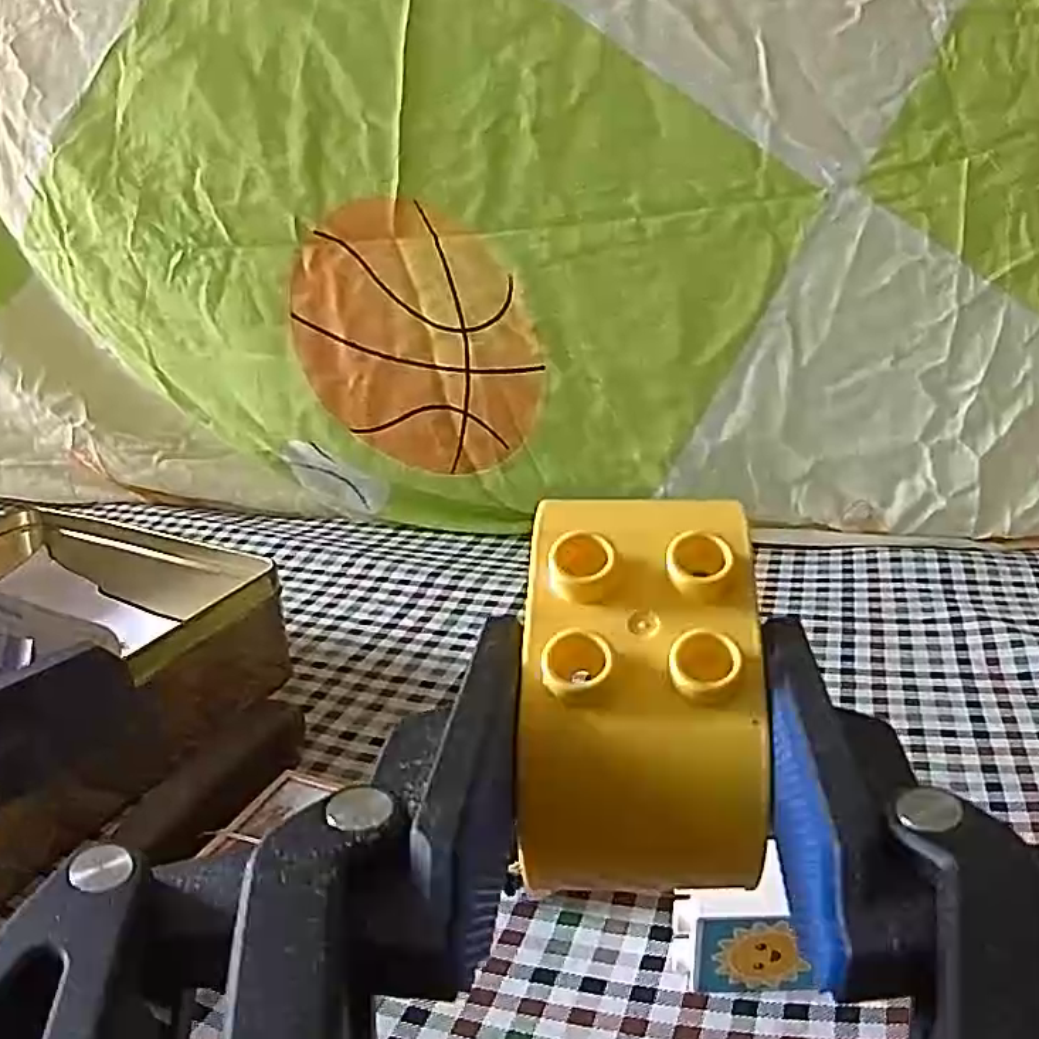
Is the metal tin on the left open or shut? Open
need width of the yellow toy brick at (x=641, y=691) About 3.0 cm
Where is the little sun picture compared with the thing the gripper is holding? Below it, slightly to the right
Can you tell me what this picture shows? A black gripper with blue pads holds a yellow toy brick above a checkered cloth, with an open tin on the left and a green and white sheet printed with a basketball behind.
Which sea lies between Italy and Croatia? The Adriatic Sea lies between Italy and Croatia.
